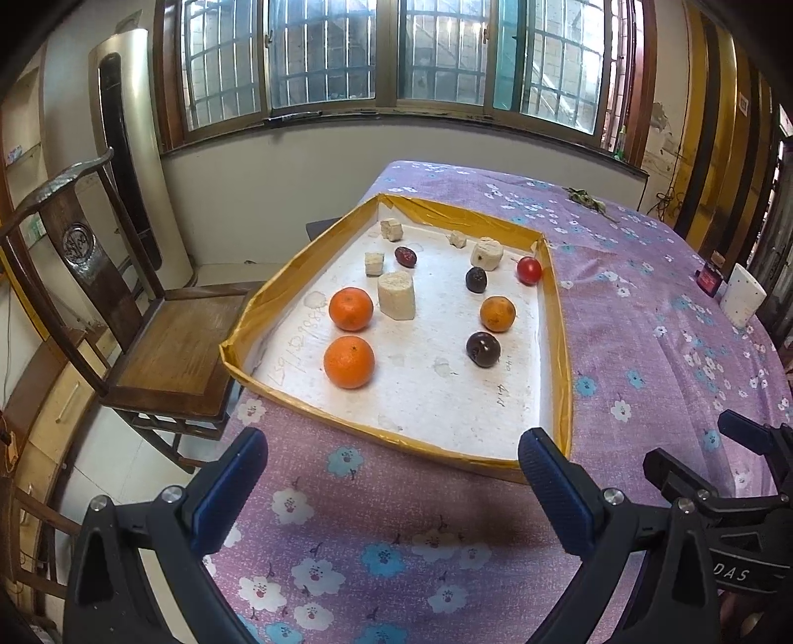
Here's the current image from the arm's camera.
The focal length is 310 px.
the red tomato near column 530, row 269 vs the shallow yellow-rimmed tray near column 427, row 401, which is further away red tomato
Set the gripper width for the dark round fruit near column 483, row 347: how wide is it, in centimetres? 2.8
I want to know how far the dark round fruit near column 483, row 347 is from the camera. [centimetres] 21.9
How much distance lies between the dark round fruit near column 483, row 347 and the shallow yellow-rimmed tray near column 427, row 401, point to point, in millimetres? 59
